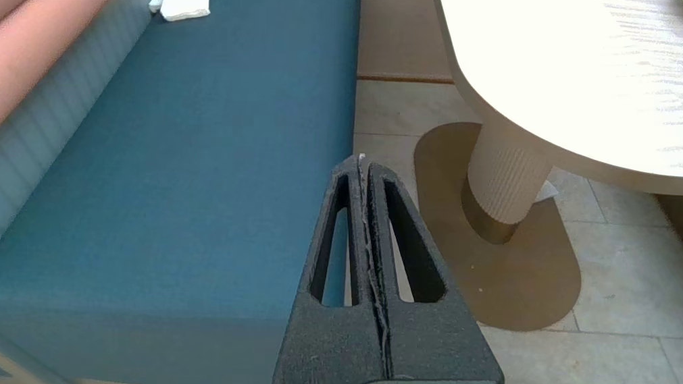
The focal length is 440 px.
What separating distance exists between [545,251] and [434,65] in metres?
0.830

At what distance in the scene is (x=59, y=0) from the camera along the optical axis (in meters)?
0.642

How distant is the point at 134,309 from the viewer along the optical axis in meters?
0.550

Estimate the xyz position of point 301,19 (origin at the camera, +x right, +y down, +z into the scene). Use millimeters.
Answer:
(-96, -416, 1055)

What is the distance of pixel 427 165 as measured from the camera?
4.613 ft

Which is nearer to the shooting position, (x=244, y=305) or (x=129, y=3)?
(x=244, y=305)

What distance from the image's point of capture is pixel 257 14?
106.7 centimetres

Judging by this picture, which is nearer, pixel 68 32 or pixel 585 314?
pixel 68 32

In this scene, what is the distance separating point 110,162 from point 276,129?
0.284m

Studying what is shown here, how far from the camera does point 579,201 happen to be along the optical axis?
134.9cm

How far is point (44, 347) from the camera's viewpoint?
26.39 inches

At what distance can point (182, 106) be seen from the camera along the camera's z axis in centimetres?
82.2

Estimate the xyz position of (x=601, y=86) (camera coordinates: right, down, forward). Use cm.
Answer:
(24.2, -9.9, 42.1)

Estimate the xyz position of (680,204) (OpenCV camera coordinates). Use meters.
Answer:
(0.956, 0.034, 1.288)

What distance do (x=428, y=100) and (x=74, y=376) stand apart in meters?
1.369

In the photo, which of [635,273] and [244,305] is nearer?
[244,305]

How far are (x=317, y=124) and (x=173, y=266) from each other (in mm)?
355

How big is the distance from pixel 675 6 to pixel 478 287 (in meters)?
0.750

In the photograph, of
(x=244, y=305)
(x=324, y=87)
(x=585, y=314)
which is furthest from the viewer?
(x=585, y=314)

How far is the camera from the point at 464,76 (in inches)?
16.73

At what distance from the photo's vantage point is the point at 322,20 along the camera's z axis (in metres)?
1.051

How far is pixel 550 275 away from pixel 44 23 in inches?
47.28

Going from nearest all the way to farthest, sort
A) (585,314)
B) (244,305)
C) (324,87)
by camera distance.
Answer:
1. (244,305)
2. (324,87)
3. (585,314)
